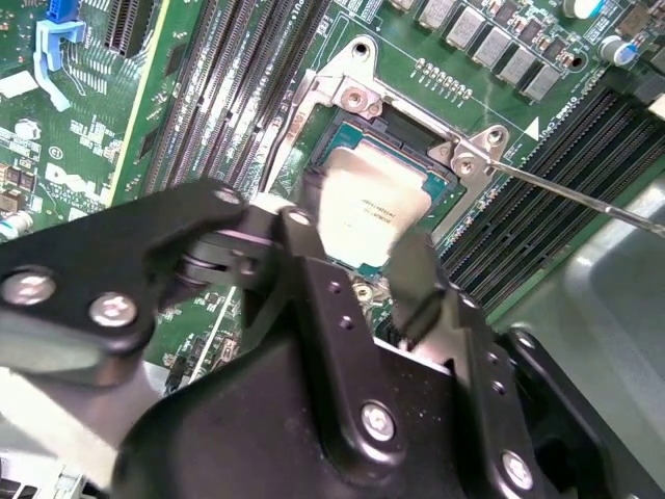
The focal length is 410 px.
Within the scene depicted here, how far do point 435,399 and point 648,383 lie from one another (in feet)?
0.31

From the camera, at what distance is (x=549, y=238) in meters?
0.17

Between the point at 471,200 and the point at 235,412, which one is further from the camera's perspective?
the point at 471,200

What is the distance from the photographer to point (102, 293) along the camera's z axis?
2.61 inches

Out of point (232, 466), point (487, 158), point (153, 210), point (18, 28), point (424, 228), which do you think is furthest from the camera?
point (424, 228)

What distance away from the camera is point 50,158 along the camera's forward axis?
0.16 meters

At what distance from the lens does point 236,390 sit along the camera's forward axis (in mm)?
65

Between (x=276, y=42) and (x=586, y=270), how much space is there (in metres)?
0.15

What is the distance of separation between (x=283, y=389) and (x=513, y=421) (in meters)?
0.05

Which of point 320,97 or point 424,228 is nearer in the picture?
point 320,97

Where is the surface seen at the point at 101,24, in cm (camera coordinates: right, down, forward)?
(-7.3, -7.0, 12.9)

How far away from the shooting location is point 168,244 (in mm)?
88

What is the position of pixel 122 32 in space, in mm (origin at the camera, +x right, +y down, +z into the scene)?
(-63, -64, 122)

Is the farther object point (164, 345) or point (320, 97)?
point (164, 345)

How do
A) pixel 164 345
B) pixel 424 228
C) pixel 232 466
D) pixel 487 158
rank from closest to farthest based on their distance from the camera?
pixel 232 466
pixel 487 158
pixel 424 228
pixel 164 345

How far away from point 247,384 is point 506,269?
142 millimetres

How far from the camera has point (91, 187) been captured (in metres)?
0.16

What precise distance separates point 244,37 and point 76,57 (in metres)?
0.06

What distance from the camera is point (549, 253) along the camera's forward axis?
0.17 m

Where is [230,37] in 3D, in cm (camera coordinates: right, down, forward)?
(-3.2, -6.6, 12.9)

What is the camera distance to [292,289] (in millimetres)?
91

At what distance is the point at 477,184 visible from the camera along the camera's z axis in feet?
0.51

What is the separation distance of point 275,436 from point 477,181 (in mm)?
125
